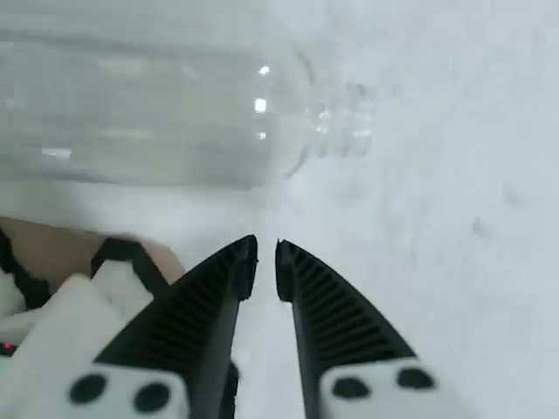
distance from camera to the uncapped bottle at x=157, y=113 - 14.0 cm
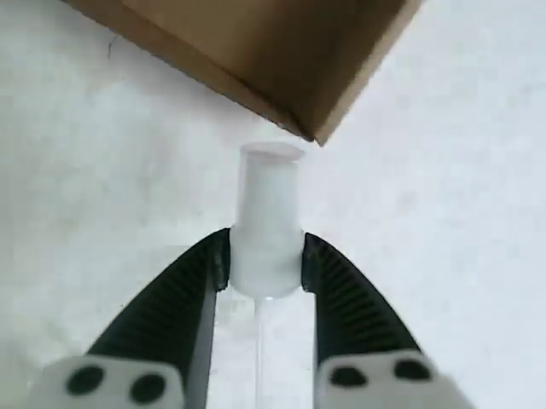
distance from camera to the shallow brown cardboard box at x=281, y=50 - 15.8 cm
